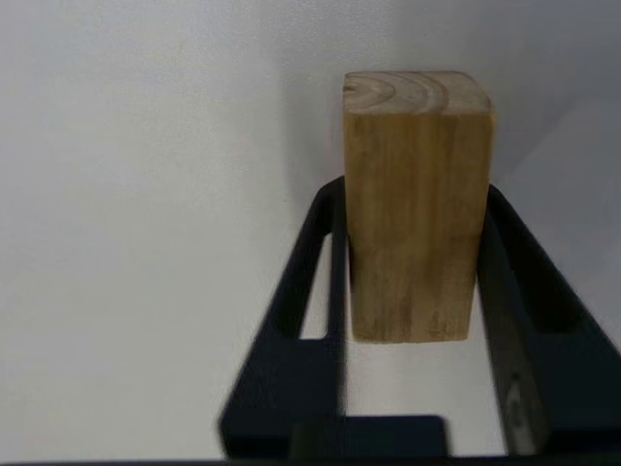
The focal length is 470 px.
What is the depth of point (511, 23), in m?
0.103
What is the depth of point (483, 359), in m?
0.158
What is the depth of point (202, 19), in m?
0.110
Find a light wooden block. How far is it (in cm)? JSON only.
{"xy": [418, 207], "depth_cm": 9.3}
